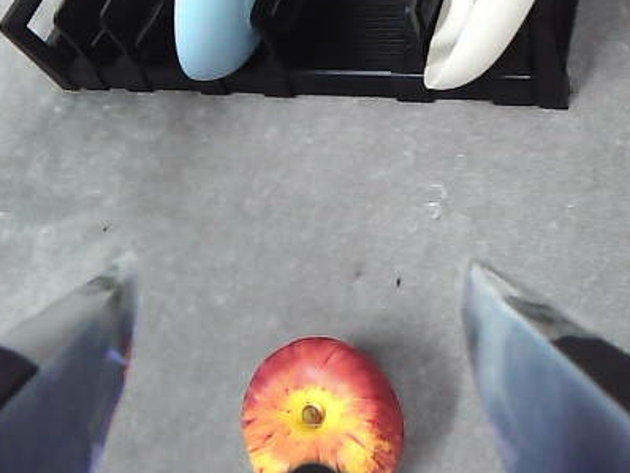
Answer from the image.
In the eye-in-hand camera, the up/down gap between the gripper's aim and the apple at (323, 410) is 0.144 m down.
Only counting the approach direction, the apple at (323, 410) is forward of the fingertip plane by 0.126 m.
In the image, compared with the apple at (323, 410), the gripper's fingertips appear higher.
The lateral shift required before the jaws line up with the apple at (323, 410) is 0.009 m right.
